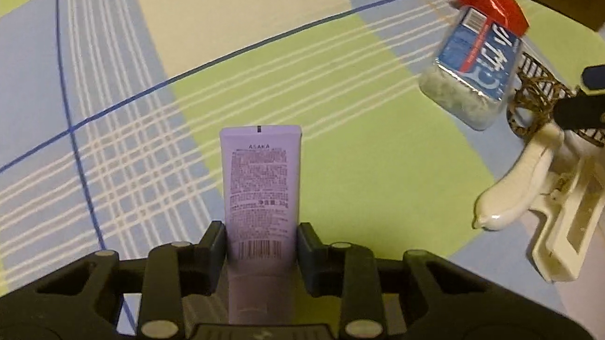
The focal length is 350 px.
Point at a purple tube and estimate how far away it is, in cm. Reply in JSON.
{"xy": [261, 185], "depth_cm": 12.8}
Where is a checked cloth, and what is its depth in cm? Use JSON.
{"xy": [223, 3], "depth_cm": 24.3}
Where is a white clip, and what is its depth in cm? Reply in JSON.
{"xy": [550, 203], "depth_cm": 16.3}
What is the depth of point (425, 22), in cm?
23.9
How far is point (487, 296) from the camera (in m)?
0.06
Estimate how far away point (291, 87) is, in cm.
21.4
